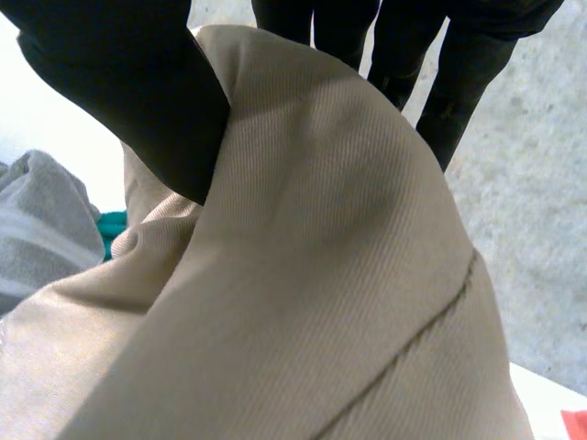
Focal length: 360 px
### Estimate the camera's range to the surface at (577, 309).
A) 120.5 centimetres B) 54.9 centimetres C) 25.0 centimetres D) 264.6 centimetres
B

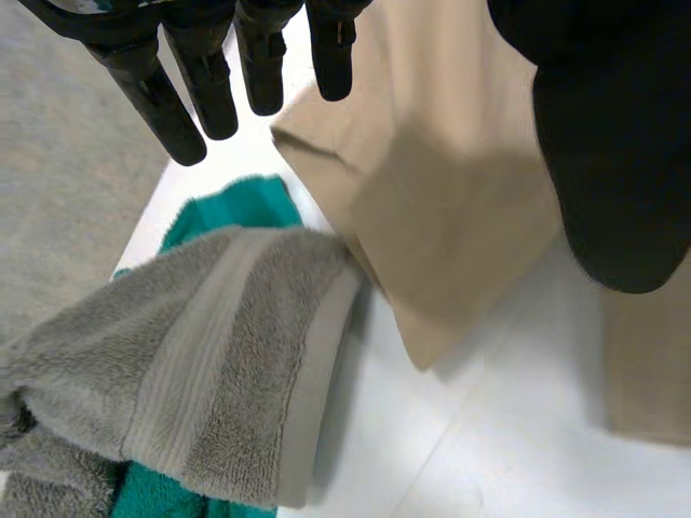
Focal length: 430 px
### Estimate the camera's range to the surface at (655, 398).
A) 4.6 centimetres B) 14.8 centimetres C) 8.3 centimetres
B

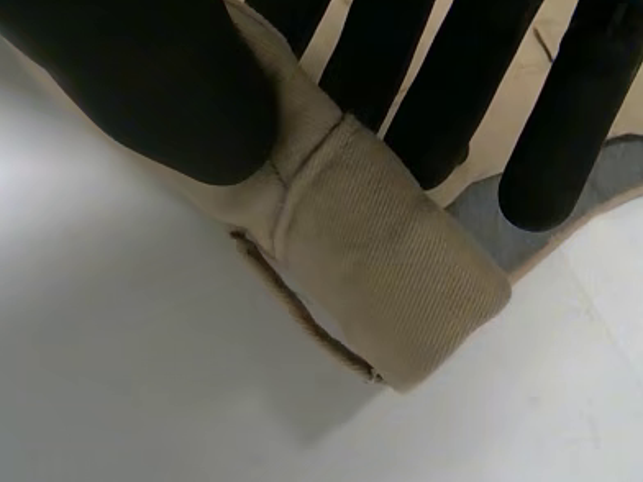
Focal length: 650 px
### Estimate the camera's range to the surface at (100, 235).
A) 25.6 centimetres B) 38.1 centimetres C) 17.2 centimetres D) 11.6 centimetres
C

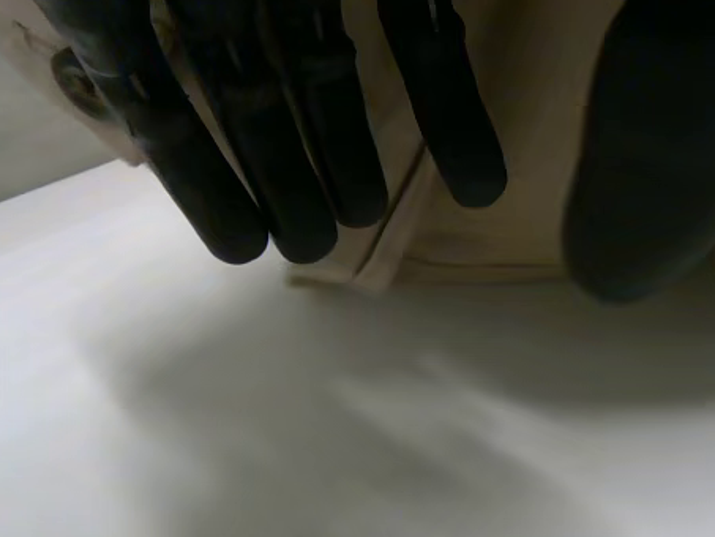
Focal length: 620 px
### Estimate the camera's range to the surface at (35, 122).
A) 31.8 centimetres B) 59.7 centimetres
B

